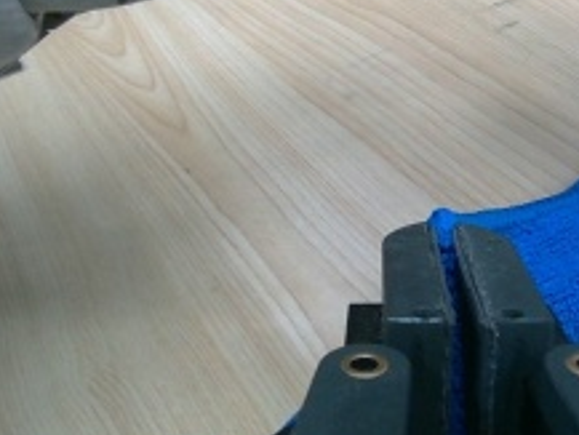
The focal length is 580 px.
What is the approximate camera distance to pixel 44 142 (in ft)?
0.923

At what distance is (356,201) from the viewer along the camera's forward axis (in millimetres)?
225

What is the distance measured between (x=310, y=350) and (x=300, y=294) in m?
0.022

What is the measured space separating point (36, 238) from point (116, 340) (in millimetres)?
63

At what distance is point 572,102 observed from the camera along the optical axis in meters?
0.245

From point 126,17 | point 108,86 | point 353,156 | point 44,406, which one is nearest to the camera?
point 44,406

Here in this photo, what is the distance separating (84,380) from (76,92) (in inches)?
6.49

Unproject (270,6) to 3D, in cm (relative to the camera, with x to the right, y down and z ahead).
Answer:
(-0.9, -12.1, 34.2)

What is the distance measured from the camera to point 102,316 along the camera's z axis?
0.208 metres

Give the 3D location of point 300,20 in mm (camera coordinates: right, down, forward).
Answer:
(7, -109, 327)

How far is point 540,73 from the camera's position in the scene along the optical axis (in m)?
0.264

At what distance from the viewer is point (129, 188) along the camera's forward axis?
0.251 meters

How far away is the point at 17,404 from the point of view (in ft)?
0.625

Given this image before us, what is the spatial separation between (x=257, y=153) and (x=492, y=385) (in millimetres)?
193

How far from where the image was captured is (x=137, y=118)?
28.4 centimetres

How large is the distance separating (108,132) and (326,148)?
0.101m

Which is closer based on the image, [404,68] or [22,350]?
[22,350]

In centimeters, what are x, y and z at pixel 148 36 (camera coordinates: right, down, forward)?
(-7.4, -9.9, 33.6)

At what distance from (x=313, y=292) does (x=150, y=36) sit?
20.2 centimetres

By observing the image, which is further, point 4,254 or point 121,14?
point 121,14

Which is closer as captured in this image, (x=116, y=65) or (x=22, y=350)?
(x=22, y=350)

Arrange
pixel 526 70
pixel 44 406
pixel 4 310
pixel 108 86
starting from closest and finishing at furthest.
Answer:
1. pixel 44 406
2. pixel 4 310
3. pixel 526 70
4. pixel 108 86

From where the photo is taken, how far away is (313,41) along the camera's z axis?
1.018 feet
